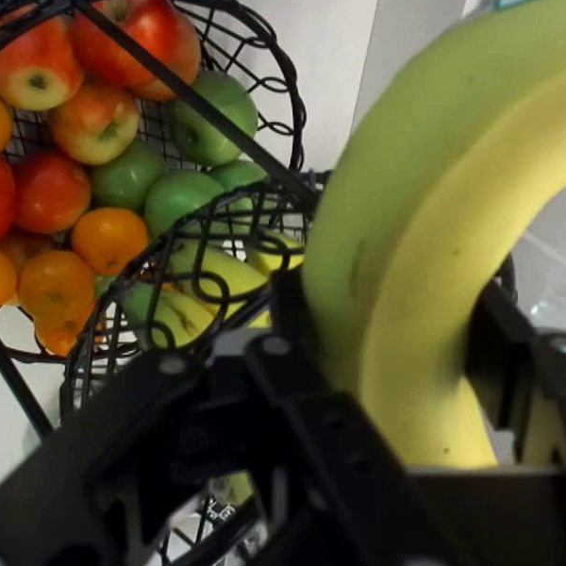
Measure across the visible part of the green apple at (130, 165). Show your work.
Real size ≈ 5.7 cm
Endpoints: (106, 206), (144, 142)
Size in the image = √((144 − 106)² + (206 − 142)²) = 74 px
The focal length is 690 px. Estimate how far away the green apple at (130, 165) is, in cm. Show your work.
Distance = focal length × real size ÷ size in the image = 690 × 5.7 ÷ 74 = 53.1 cm
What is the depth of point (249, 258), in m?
0.294
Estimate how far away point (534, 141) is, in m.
0.122
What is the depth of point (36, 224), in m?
0.499
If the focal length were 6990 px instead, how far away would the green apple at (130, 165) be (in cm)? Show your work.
Distance = focal length × real size ÷ size in the image = 6990 × 5.7 ÷ 74 = 538.4 cm
